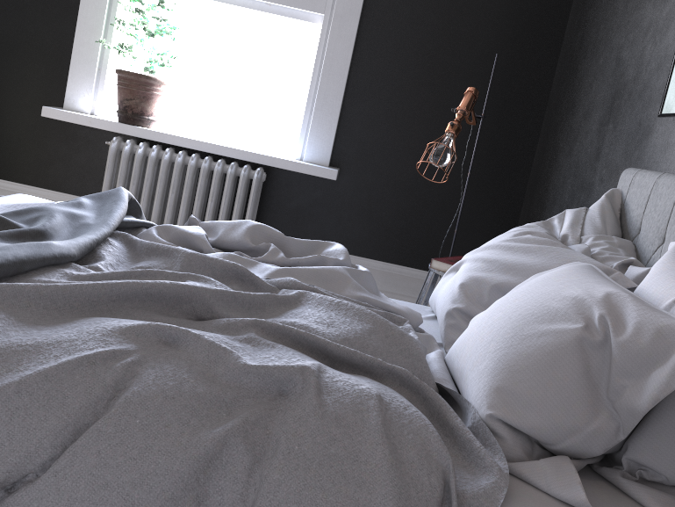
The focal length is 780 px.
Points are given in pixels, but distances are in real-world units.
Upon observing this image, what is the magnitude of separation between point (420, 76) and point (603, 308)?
3886 millimetres

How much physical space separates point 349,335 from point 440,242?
3.61 m

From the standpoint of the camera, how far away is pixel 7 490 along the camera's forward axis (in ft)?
4.71

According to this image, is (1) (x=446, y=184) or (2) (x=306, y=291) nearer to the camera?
(2) (x=306, y=291)

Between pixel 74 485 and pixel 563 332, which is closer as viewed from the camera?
pixel 74 485

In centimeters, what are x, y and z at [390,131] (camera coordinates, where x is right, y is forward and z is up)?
(37, 541, 85)

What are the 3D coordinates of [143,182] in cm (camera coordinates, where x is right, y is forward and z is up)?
(-132, 534, 48)

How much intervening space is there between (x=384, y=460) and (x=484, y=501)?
0.21 metres

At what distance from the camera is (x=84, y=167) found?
5.53m

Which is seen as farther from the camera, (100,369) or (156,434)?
(100,369)

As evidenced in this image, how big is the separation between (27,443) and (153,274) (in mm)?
815

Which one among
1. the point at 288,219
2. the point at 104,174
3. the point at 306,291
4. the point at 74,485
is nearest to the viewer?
the point at 74,485

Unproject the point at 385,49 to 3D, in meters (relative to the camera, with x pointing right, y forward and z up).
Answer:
(0.33, 5.32, 1.40)

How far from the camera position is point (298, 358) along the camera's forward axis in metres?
1.77

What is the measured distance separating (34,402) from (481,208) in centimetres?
433

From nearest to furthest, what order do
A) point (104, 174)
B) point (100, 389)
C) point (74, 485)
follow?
point (74, 485)
point (100, 389)
point (104, 174)

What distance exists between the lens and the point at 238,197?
16.8ft

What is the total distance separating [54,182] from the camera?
219 inches

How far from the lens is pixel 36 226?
232 cm

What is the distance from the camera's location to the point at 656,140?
3.18 meters

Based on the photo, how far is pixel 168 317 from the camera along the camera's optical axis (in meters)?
1.95

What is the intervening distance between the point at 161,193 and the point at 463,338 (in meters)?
3.50

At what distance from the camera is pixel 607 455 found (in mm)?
1840
